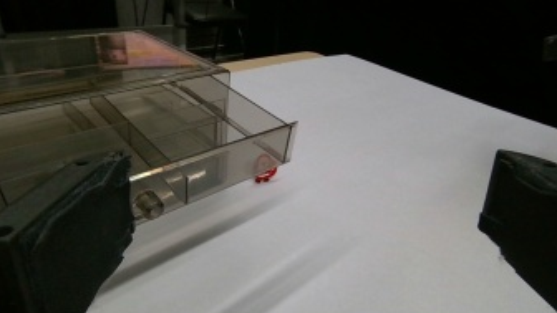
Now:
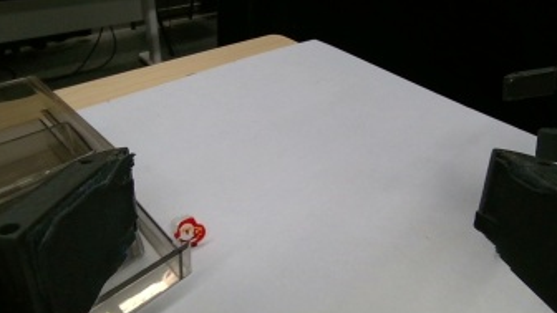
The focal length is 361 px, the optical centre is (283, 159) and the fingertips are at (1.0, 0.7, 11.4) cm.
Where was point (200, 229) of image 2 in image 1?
[272, 168]
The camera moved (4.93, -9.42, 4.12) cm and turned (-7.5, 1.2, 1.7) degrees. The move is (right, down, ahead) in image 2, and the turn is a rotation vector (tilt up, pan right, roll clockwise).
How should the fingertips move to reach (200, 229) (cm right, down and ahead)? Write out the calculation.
Same point in image 1: (272, 168)
Lens distortion: small
With the camera's turn undone = (272, 168) rotated by (7.5, -1.2, -1.7) degrees = (264, 121)
Parallax in y = 121 − 229 = -108 px
Pixels from centre = 121 − 159 = -38 px
Depth = (focal length × move down − pixels from centre × move ahead) / parallax = (361 × (-9.42) − (-38) × 4.12) / (-108) = (-3400.62 − (-156.56)) / (-108) = -3244.06 / (-108) = 30.0 cm
Right of the camera = (x − centre x) × depth / focal length = (200 − 283) × 30.0 / 361 = -6.9 cm
Down from the camera = (y − centre y) × depth / focal length = (229 − 159) × 30.0 / 361 = 5.8 cm
From the fingertips = (right, down, depth) − fingertips = (-6.9, 5.8, 30.0) − (1.0, 0.7, 11.4) = (-7.9, 5.1, 18.6) cm
Is that point where the fingertips would close? no
